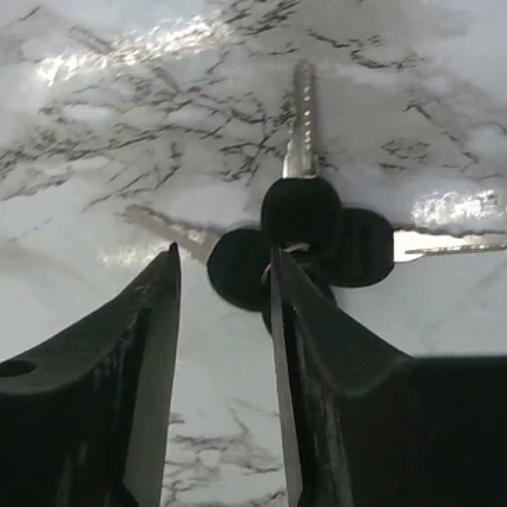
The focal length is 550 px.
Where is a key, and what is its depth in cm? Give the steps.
Position in the image: (300, 206)
Opposite edges: (301, 62), (301, 260)
Size in pixels = 260 - 62 = 198 px
Actual size ≈ 6.3 cm
Depth = focal length * actual size / size in pixels = 550 * 6.3 / 198 = 17.5 cm
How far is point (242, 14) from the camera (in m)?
0.17
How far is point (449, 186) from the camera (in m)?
0.17
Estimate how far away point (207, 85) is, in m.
0.18
